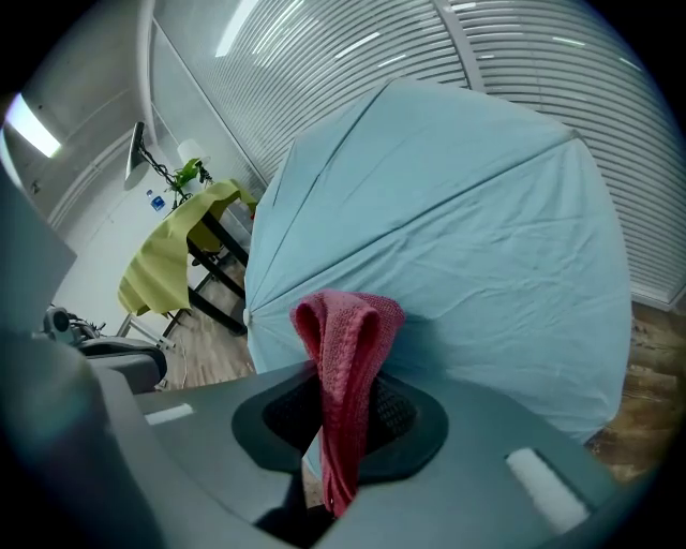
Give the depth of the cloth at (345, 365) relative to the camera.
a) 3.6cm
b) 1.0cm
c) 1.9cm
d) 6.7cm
d)
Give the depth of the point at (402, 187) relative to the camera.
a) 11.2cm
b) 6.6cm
a)
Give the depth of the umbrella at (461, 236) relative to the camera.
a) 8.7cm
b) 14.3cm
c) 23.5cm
a)
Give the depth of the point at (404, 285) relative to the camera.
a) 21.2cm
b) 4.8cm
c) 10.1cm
c)
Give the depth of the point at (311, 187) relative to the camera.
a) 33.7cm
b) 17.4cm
b)
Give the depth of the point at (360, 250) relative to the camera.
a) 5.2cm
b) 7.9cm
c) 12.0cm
c)
